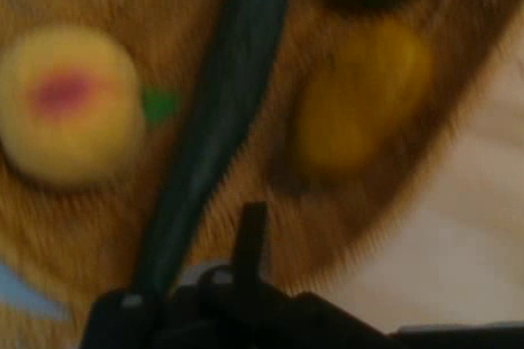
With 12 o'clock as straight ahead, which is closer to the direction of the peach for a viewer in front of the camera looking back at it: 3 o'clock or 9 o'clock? 3 o'clock
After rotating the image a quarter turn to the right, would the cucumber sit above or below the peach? Below
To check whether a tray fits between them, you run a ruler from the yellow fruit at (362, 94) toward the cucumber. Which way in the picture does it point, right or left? Left
